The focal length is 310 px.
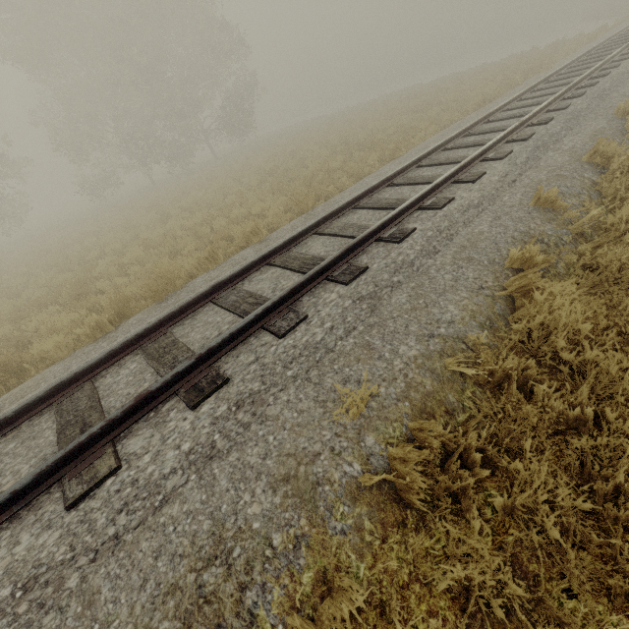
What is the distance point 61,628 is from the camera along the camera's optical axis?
2.14 metres

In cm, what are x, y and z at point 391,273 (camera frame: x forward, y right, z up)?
(432, 106, 56)

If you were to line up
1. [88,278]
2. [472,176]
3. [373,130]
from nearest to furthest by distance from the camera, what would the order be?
[472,176]
[88,278]
[373,130]

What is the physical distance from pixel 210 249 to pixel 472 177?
5.61 m

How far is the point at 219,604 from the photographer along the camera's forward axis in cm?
203

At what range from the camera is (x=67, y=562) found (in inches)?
95.0

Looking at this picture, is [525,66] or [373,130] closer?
[373,130]

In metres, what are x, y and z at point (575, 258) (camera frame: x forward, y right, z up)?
(4.05, 3.36, 0.72)

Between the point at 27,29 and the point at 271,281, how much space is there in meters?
30.9

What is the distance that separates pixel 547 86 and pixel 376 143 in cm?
589

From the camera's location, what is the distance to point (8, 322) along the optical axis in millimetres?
8539

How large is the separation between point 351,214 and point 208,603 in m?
6.19

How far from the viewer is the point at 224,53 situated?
28.3m

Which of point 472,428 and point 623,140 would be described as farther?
point 623,140

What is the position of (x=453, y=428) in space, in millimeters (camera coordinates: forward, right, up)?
(2830, 1251, -1021)

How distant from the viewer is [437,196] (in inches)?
234

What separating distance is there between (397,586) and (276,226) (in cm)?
794

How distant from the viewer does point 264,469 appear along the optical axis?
2.64 metres

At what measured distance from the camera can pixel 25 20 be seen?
776 inches

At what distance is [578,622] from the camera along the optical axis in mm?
1621

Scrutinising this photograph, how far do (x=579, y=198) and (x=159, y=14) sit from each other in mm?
31687

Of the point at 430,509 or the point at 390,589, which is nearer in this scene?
the point at 390,589

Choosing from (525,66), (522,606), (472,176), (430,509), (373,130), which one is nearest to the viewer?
(522,606)
